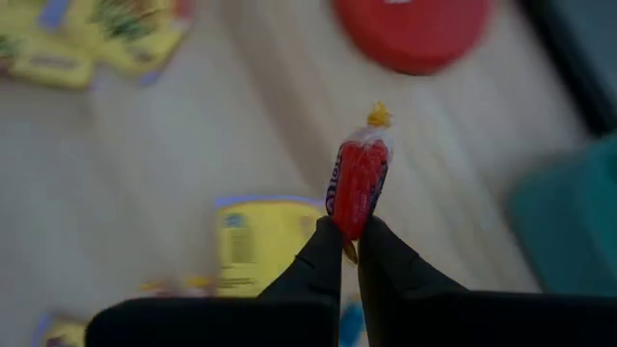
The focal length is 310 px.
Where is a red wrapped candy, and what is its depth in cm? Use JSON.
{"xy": [359, 183], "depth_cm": 9.5}
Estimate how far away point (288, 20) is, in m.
0.258
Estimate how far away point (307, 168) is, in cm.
24.3
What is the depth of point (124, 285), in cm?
20.6
